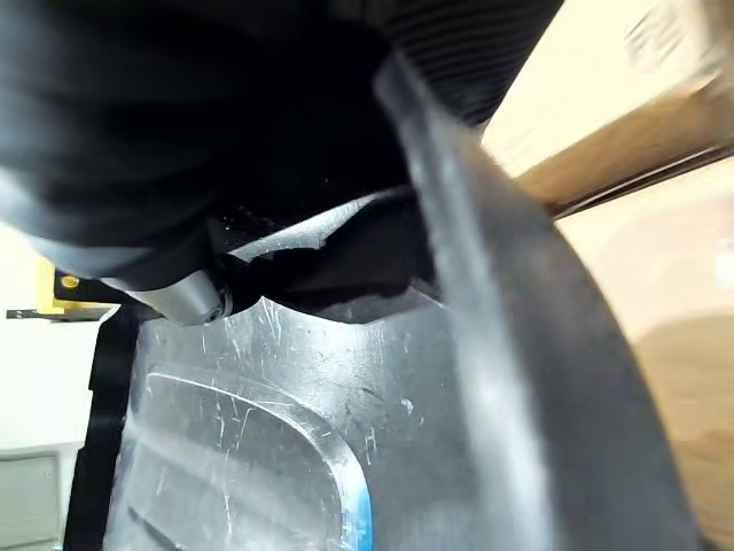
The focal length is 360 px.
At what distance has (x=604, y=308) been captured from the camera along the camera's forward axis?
76 mm

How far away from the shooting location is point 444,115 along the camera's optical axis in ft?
0.239

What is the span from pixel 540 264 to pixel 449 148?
1.18 inches

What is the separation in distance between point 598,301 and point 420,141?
5.0 cm

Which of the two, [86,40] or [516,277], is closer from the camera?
[86,40]

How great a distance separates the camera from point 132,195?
0.225 ft

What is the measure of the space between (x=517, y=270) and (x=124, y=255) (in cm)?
8.4

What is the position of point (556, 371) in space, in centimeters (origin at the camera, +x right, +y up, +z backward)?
(3.8, -1.4, -6.7)

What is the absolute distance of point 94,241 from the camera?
0.075 meters

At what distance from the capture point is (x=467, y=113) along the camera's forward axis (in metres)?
0.080

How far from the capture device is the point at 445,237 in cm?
8.1

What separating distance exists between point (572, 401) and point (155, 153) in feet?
0.282

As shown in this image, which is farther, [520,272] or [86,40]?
[520,272]

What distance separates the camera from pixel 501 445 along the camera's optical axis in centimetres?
6.6

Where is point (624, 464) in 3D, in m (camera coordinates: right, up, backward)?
(0.047, -0.029, -0.062)

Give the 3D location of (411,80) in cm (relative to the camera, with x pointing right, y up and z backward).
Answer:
(1.2, 4.0, -6.9)

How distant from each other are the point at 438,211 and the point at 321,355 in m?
0.076

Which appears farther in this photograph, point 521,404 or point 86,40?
point 521,404

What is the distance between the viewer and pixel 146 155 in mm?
63

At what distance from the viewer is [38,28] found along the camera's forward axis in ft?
0.141

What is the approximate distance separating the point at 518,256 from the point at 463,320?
0.68 inches
